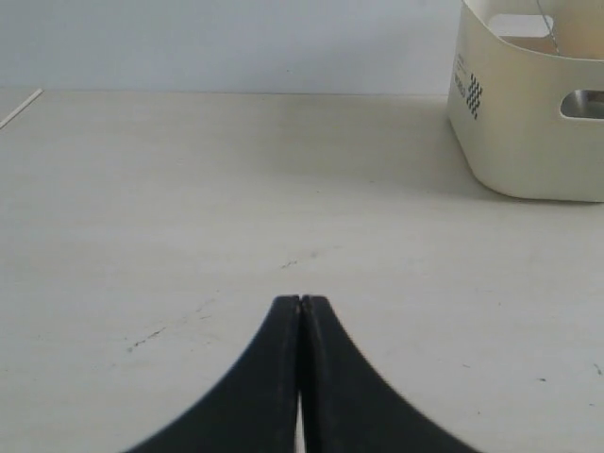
Seen from the camera, the spot at 39,245 lies at a depth of 0.393m.
From the lens, the spot at 583,132 is about 0.397m away.
In the real scene, the spot at 306,151 and the spot at 475,428 are separated by 0.333m, point to point.
Going straight from the spot at 383,66 to the spot at 583,132 covers 0.299m.
The spot at 383,66 sits 0.636m from the camera.
